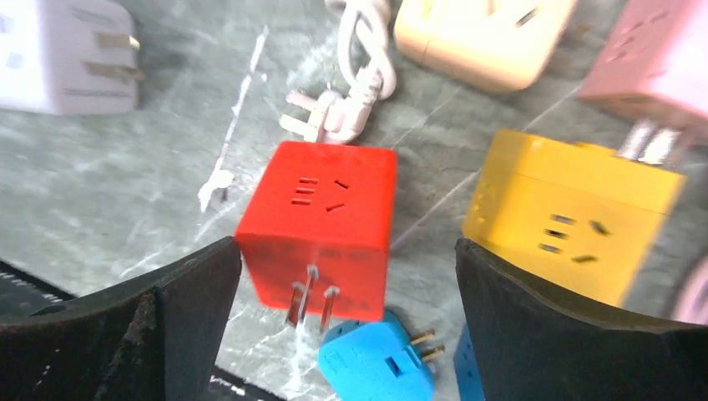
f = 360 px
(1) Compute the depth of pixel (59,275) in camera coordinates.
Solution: 0.250 metres
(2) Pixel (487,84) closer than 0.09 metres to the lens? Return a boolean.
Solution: False
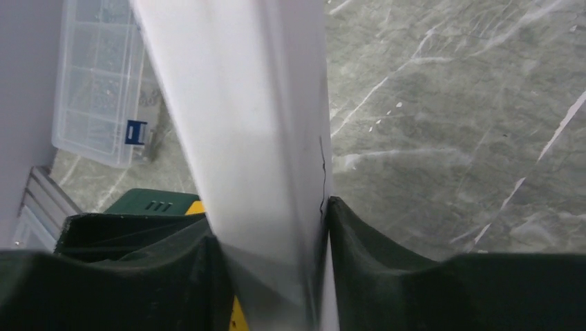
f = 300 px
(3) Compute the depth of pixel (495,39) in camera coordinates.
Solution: 0.211 metres
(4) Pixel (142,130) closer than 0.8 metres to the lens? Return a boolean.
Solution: True
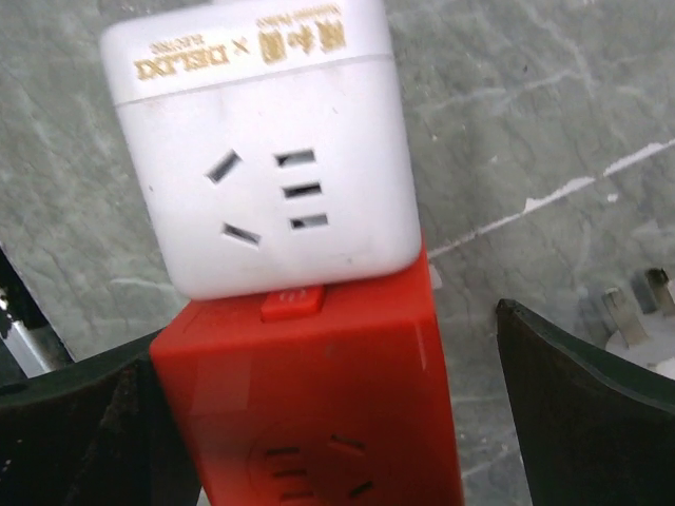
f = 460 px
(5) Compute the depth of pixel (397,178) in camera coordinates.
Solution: 0.091 metres
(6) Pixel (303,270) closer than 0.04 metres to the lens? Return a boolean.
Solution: False
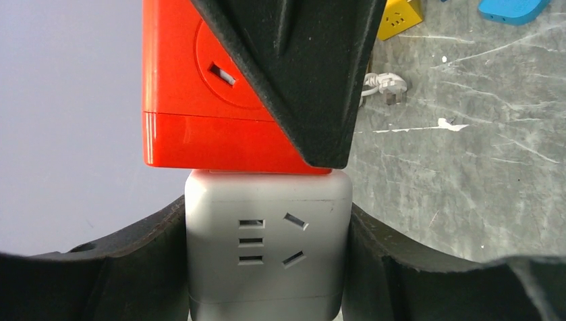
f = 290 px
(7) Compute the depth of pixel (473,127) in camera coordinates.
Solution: 0.309 metres
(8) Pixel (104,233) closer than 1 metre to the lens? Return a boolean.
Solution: True
